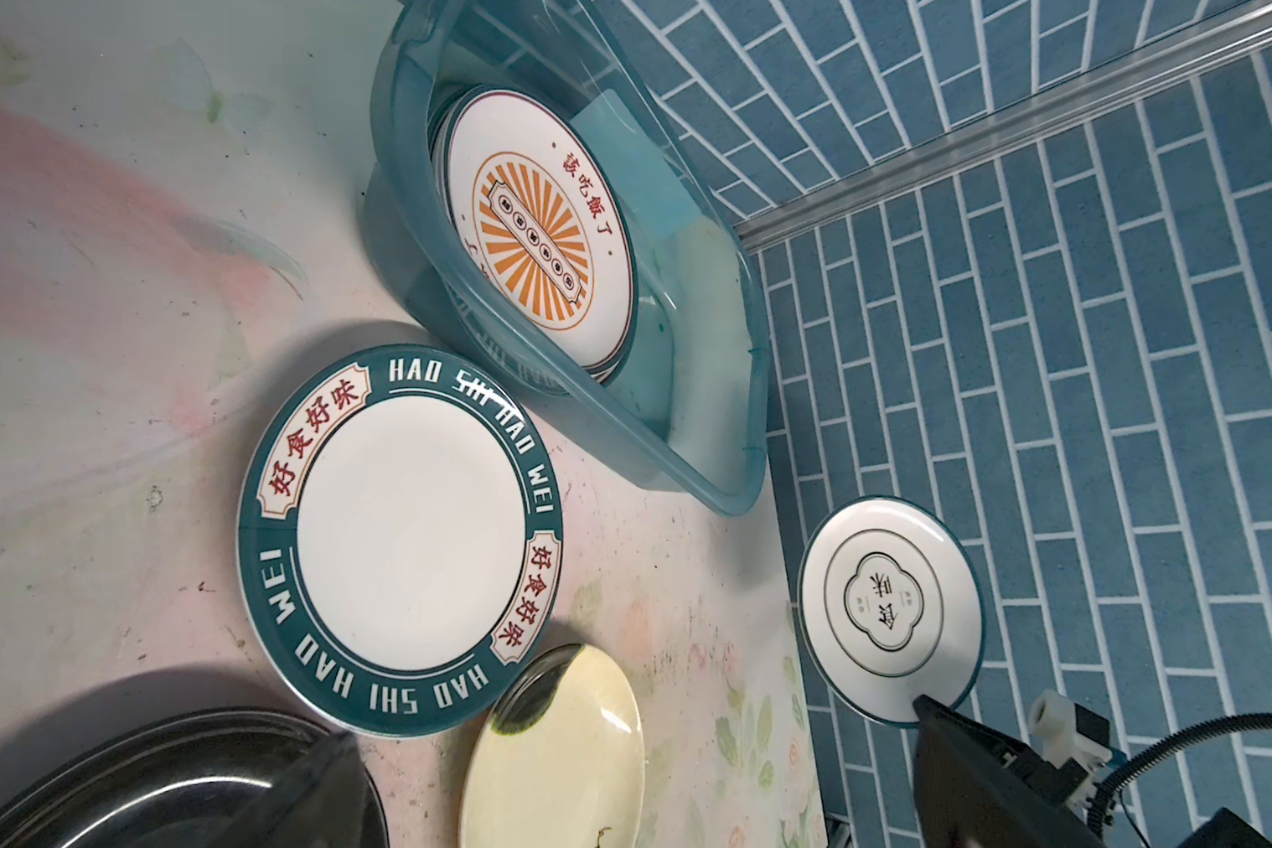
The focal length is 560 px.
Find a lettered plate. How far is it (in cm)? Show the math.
Location: (398, 506)
Opposite edges: (238, 562), (561, 518)
Span in the image = √((561 - 238)² + (562 - 518)²) = 326 px
True span ≈ 17.8 cm
Depth = focal length × true span / span in the image = 560 × 17.8 / 326 = 30.6 cm
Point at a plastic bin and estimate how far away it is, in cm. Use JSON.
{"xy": [498, 20], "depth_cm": 38.6}
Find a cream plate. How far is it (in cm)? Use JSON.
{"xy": [560, 753], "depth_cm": 35.1}
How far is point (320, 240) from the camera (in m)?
0.29
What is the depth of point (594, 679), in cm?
37.4
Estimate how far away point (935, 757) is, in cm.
8.7
